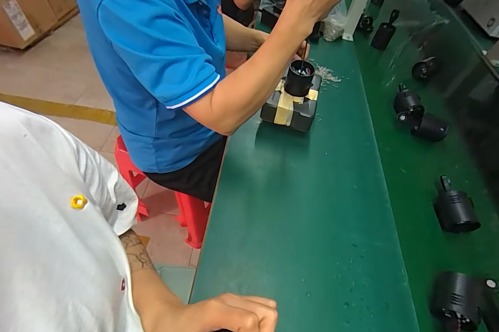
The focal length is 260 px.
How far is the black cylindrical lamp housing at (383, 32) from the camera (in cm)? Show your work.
Endpoints: (397, 9), (376, 49)
Actual size: about 15.1 cm
Size in pixels = sqrt((397 - 376)^2 + (49 - 9)^2) = 45 px
Distance = focal length * actual size / size in pixels = 260 * 15.1 / 45 = 87.2 cm
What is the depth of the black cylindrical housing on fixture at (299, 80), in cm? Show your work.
Endpoints: (299, 59), (299, 97)
Actual size: about 8.0 cm
Size in pixels = 97 - 59 = 38 px
Distance = focal length * actual size / size in pixels = 260 * 8.0 / 38 = 54.7 cm
